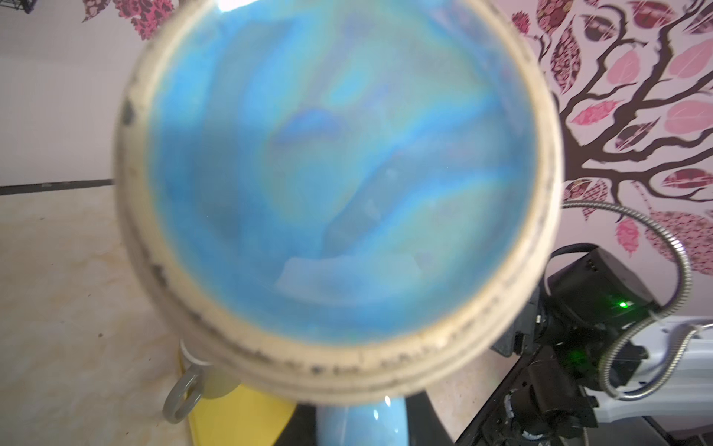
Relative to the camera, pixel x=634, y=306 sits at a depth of 8.9 inches.
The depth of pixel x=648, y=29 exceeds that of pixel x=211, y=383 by 6.1 inches.
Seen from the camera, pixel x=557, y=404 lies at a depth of 13.9 inches.
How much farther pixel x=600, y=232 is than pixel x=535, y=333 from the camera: 12.2 inches.
